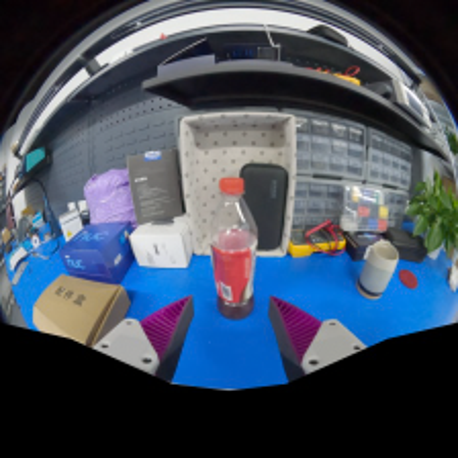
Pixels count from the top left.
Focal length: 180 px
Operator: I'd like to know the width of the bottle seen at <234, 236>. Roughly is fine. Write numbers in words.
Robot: Six centimetres.
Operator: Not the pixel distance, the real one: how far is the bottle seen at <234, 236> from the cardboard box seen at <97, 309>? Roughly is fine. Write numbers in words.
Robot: Twenty-eight centimetres.
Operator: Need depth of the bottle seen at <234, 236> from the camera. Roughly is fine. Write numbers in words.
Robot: Twenty-three centimetres.
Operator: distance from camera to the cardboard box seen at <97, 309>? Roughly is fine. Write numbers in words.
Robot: Twenty-three centimetres.
